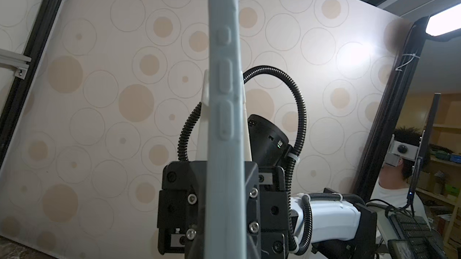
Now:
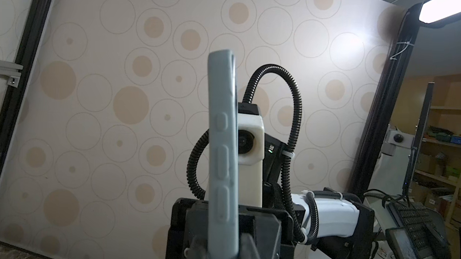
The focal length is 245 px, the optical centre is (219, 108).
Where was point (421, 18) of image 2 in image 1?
[427, 31]
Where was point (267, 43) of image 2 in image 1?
[274, 49]
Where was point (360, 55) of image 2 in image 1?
[366, 64]
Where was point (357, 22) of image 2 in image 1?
[364, 32]
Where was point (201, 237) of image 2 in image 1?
on the gripper
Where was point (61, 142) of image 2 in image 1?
[64, 136]
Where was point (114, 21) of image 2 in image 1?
[124, 20]
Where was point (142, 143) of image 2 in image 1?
[145, 141]
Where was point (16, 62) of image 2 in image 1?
[25, 54]
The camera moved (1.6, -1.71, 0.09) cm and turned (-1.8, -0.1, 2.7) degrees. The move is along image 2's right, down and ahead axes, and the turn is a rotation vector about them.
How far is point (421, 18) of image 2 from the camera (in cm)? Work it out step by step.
In image 1: (427, 31)
Lens distortion: small, but non-square pixels can throw off triangulation
Depth by eye ≈ 65.7 cm
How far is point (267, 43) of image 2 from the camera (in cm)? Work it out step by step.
In image 1: (274, 49)
Lens distortion: small
Corrected for the turn = (274, 49) rotated by (1.8, 0.1, -2.7) degrees = (272, 38)
Parallax in x = 272 - 267 = 5 px, too small to triangulate
Depth by eye ≈ 73.1 cm
